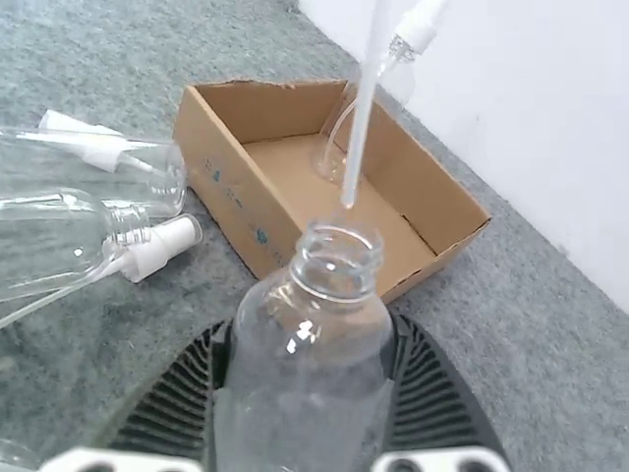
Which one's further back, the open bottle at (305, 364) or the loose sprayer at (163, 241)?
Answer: The loose sprayer
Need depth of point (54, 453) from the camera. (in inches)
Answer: 6.7 inches
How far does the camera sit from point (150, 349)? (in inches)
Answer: 8.3 inches
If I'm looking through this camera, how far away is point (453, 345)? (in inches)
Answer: 12.4 inches
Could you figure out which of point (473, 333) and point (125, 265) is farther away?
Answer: Point (473, 333)
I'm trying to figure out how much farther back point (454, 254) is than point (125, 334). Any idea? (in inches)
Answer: 4.7 inches
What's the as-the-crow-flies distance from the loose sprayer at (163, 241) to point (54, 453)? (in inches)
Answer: 4.1 inches
